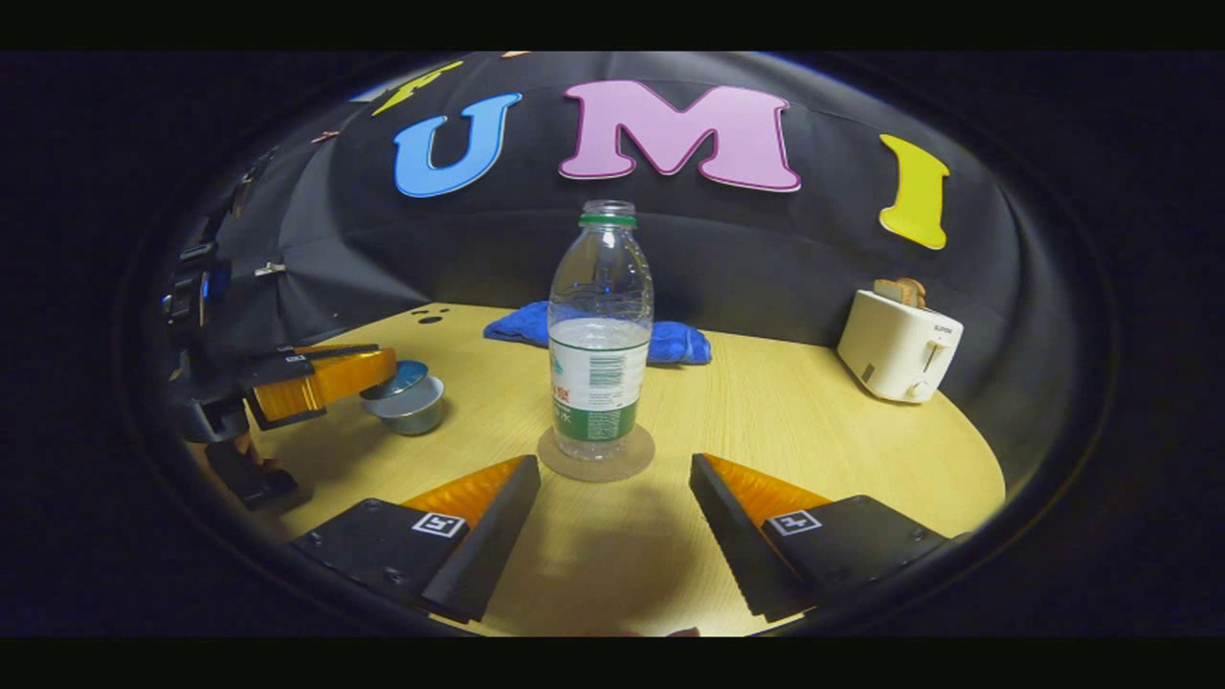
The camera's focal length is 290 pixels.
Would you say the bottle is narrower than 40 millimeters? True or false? False
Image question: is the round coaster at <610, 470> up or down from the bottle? Down
